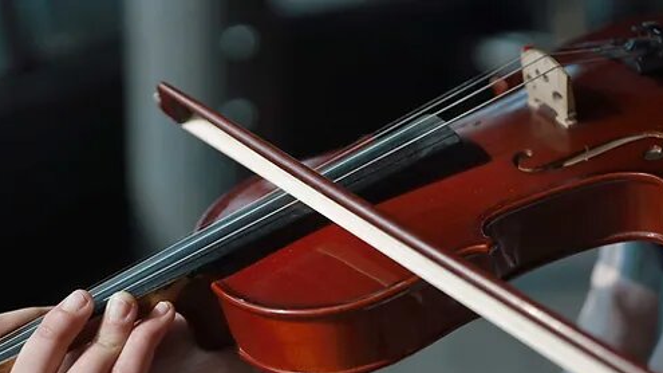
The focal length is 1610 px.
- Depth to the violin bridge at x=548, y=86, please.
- It's about 65.2 centimeters away.
